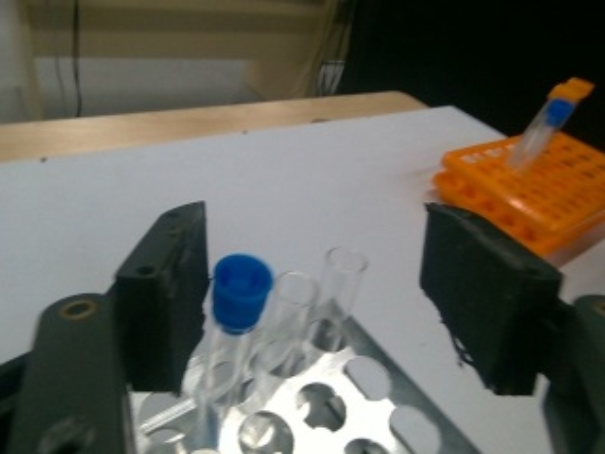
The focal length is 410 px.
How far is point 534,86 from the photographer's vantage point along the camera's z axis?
1.15 metres

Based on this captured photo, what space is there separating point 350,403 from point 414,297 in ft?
0.58

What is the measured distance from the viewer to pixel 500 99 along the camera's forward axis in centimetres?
123.3

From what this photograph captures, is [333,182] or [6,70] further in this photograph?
[6,70]

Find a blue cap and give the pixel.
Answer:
[241,292]

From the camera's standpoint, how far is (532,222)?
357 mm

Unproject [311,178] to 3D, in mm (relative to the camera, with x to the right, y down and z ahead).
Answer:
(8, -47, 405)

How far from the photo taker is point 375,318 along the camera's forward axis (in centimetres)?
28.5

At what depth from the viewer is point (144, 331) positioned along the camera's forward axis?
0.07 m

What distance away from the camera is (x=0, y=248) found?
24.6 cm

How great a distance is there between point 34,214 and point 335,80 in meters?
1.79

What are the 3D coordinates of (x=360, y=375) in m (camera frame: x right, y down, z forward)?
(0.022, 0.057, 0.159)

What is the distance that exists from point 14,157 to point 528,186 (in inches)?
18.45

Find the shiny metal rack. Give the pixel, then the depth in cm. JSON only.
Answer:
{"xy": [328, 398], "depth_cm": 14.7}

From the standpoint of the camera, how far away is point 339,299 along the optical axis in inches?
6.22

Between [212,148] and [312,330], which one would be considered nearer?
[312,330]

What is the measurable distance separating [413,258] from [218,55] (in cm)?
152.3

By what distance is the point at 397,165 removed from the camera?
47.2 cm

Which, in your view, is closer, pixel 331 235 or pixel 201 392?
pixel 201 392
